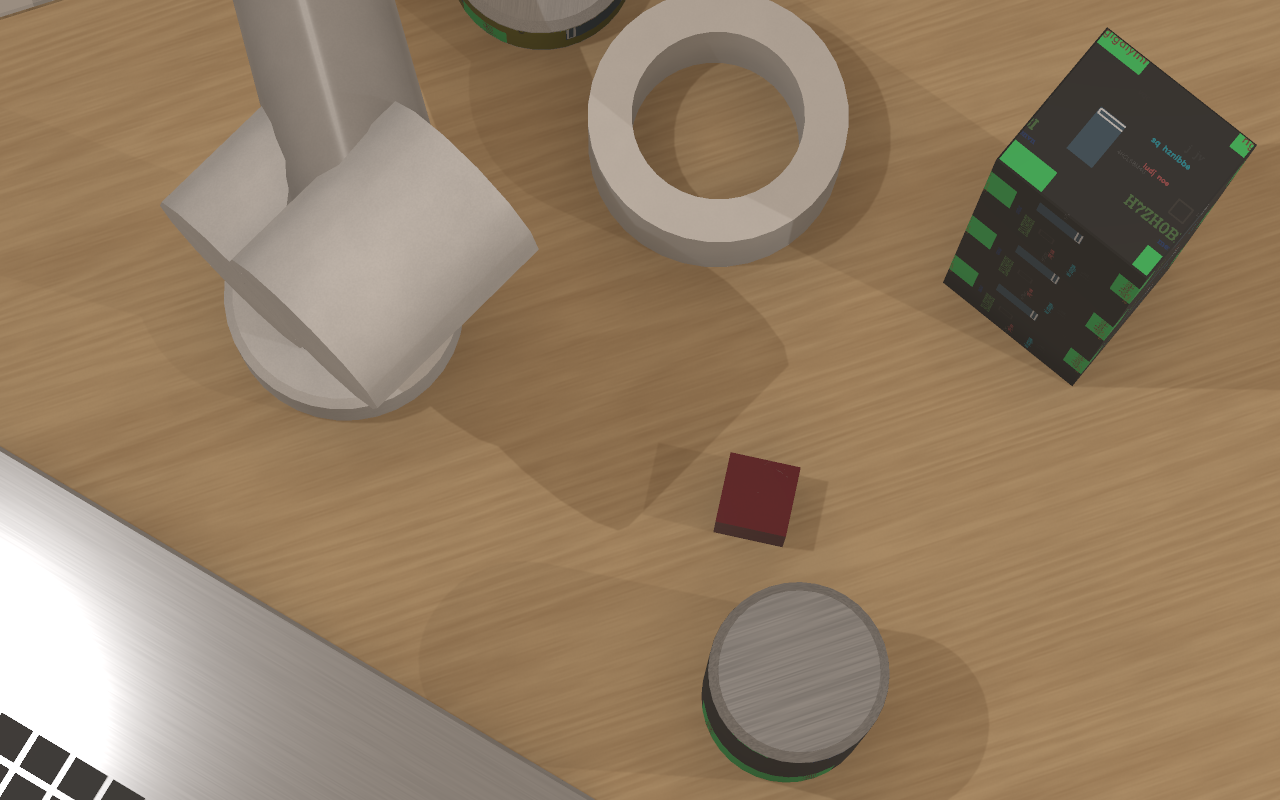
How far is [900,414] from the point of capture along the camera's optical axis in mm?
1527

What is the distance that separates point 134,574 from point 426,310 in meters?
0.289

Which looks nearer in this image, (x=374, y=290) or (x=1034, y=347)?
(x=374, y=290)

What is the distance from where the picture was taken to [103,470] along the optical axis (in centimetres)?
151.9

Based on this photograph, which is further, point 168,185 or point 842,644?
point 168,185

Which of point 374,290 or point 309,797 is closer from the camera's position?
point 374,290

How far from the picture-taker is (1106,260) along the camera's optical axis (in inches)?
52.52

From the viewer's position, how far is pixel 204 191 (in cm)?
130.7

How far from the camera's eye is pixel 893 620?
59.43 inches

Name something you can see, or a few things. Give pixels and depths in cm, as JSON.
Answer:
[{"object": "box", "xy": [1093, 205], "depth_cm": 132.2}, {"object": "block", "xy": [757, 499], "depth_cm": 148.7}]

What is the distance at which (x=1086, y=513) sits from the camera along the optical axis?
151.9 centimetres

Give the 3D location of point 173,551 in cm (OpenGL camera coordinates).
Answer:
(-20.4, -6.6, -150.1)

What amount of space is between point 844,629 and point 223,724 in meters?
0.282

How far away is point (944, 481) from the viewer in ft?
4.991

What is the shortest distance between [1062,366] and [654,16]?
0.777ft

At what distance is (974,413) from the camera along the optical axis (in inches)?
60.12

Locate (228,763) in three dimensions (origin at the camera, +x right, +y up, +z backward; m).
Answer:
(-0.178, -0.157, -1.483)

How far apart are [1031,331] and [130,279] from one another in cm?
40.1
